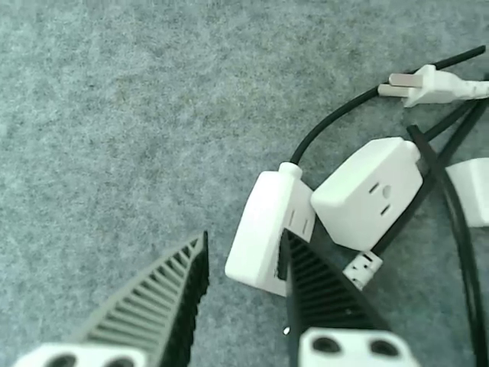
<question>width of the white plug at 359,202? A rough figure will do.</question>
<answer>34 mm</answer>
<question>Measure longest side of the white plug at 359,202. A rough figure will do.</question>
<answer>56 mm</answer>
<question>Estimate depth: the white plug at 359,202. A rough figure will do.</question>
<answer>144 mm</answer>
